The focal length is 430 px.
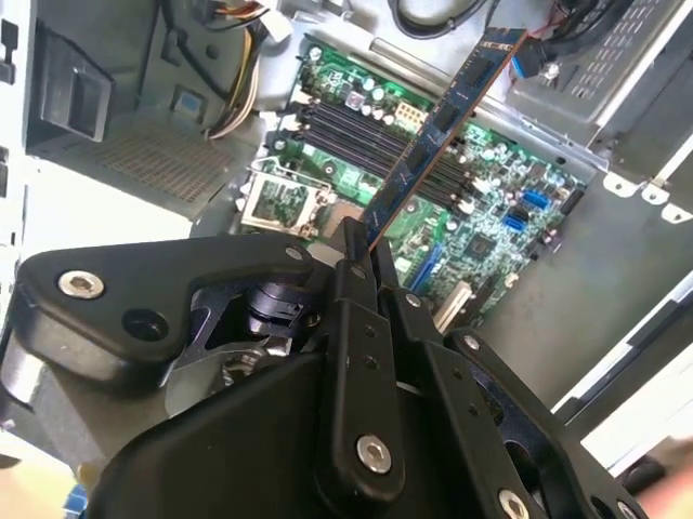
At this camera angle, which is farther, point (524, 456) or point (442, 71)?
point (442, 71)

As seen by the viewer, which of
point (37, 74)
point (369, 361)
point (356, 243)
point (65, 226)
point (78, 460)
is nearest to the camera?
point (78, 460)

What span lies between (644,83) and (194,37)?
33.6 cm

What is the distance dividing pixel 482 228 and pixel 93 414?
341mm

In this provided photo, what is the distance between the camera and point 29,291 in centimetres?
6.4

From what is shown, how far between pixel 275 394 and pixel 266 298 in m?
0.038

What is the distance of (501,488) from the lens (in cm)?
6.7

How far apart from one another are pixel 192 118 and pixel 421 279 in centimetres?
23.3

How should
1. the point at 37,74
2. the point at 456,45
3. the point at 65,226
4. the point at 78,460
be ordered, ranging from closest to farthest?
the point at 78,460 < the point at 37,74 < the point at 65,226 < the point at 456,45

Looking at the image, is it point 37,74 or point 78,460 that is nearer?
point 78,460

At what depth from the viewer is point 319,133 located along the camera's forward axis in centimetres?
32.6

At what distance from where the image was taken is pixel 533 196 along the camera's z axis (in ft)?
1.128

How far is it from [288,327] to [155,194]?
0.478 feet

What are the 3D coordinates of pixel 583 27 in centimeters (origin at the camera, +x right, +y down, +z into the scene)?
(13.5, -13.2, 24.0)

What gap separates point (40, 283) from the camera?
0.066 metres

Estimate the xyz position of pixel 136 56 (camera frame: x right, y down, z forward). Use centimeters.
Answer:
(-15.0, -14.5, 30.4)

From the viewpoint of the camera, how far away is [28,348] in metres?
0.065

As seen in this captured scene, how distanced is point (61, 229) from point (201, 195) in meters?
0.073

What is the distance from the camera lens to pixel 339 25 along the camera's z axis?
0.300 metres

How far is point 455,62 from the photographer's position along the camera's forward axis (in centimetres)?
31.6

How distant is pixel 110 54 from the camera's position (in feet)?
0.851

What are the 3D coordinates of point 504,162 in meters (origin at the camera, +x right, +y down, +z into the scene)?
(0.125, -0.076, 0.336)

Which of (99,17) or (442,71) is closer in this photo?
(99,17)
